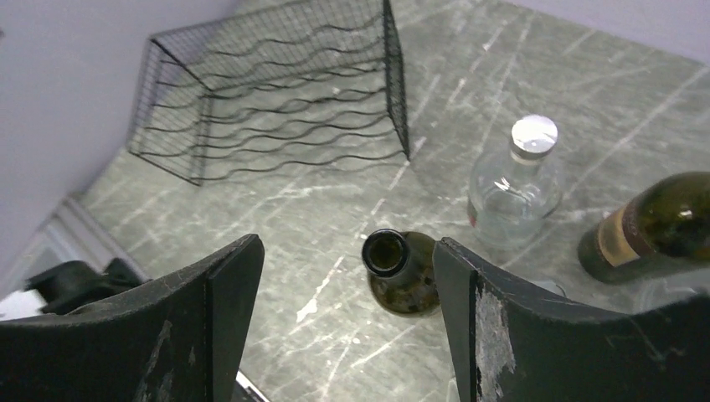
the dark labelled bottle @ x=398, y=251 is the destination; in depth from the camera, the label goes closer
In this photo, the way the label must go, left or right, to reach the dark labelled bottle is left.
